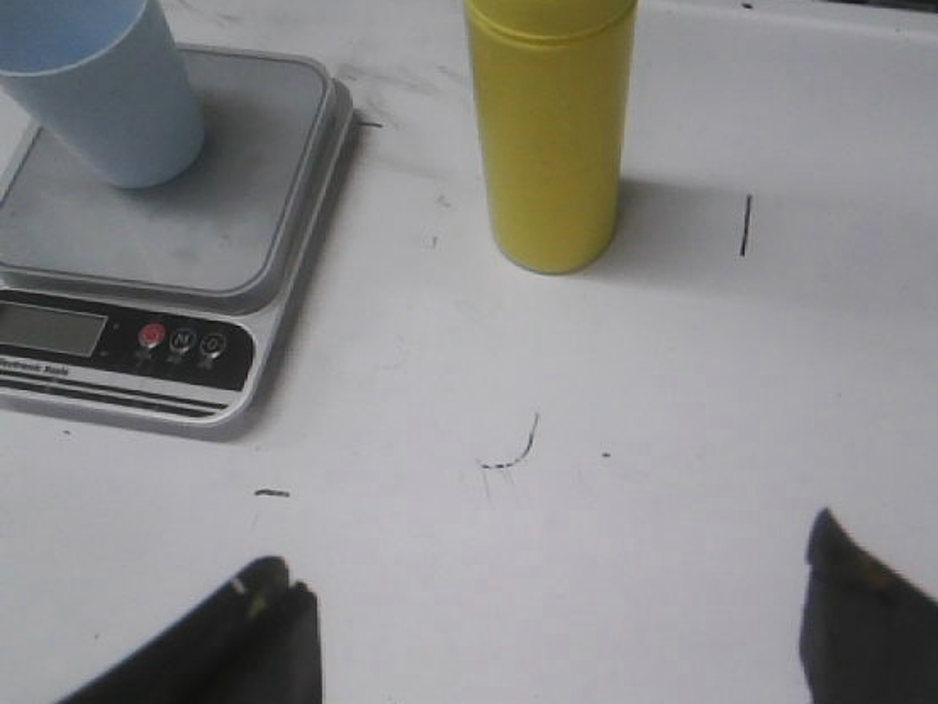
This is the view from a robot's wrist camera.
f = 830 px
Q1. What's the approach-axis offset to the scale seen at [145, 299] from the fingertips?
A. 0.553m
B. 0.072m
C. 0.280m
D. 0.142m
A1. C. 0.280m

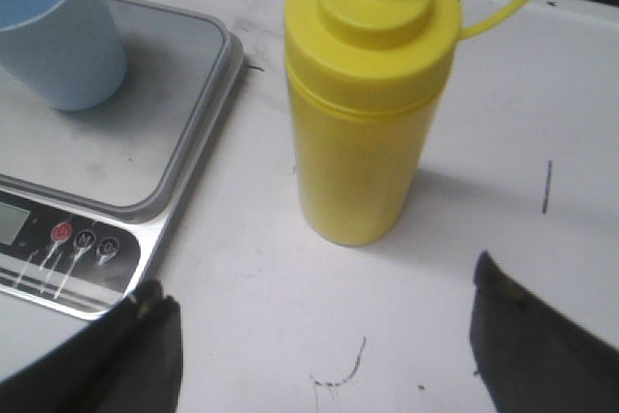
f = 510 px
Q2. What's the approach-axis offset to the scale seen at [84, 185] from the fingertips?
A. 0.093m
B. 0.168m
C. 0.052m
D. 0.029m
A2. B. 0.168m

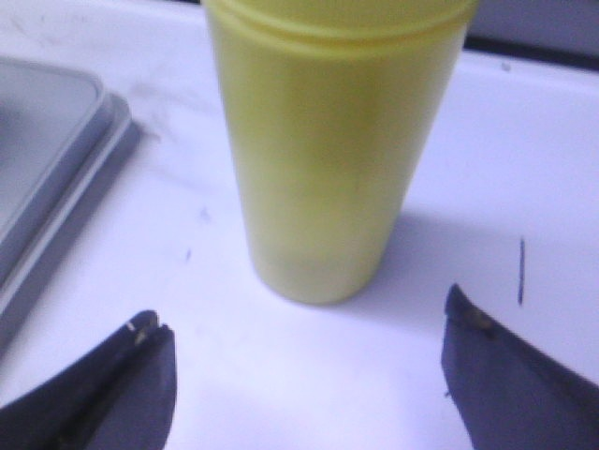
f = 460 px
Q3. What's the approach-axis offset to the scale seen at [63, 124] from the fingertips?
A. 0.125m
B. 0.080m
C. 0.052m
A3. A. 0.125m

